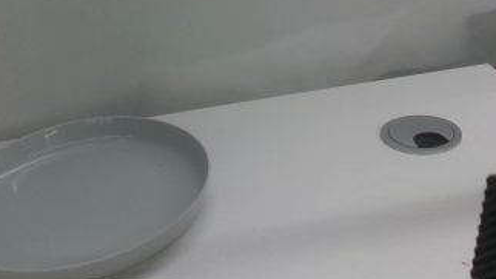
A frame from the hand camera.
**Question:** How far is it, along the gripper's heading, from the fingertips to the grey bowl at column 77, row 196?
**Answer:** 33.3 centimeters.

**Question:** Horizontally speaking, is the grey bowl at column 77, row 196 right of the tool tip?
**Answer:** No.

